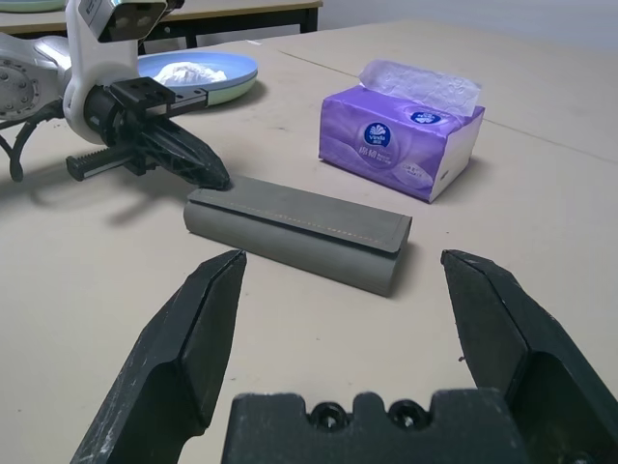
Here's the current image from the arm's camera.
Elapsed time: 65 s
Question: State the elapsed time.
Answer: The elapsed time is 65 seconds.

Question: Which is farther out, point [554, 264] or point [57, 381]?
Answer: Point [554, 264] is farther.

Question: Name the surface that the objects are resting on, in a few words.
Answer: A beige tabletop.

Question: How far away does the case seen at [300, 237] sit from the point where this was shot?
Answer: 25 centimetres.

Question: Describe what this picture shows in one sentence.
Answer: A robot arm's gripper touches one end of a closed grey case on a table, with a purple pack of tissues and a blue plate behind it and another gripper's dark fingers in the foreground.

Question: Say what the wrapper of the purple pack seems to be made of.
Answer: The wrapper seems to be made of thin, glossy plastic.

